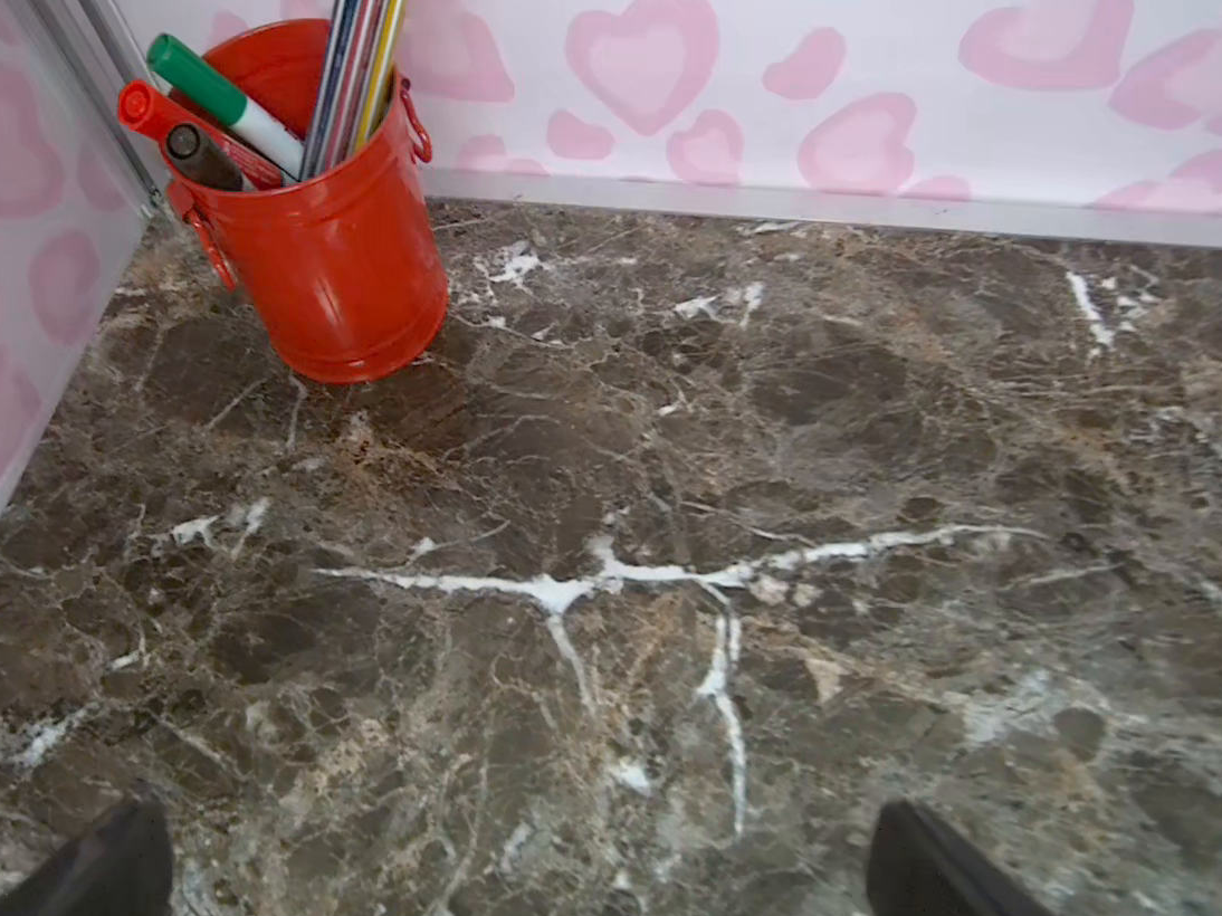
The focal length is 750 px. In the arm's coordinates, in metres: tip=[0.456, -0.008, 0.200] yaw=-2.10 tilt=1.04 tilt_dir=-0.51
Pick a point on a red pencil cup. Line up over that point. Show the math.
Red pencil cup: at (331, 248)
Going straight down, the gripper lands at: (537, 898)
Gap right in the image ≈ -0.076 m
Gap up in the image ≈ 0.200 m
Image right, in the arm's axes = (cos(yaw), sin(yaw)) = (cos(-2.10), sin(-2.10)) = (-0.505, -0.863)
Image up, in the arm's axes = (-sin(yaw), cos(yaw)) = (0.863, -0.505)
Move = gap right · image right + gap up · image up = -0.076 · (-0.505, -0.863) + 0.200 · (0.863, -0.505) = (0.211, -0.035) m
New position = tip + move = (0.456, -0.008) + (0.211, -0.035) = (0.667, -0.043) m
Distance to move = √(0.211² + (-0.035)²) = 0.214 m
Lined up already (within 0.02 m)? 0.214 ≥ 0.02, so no
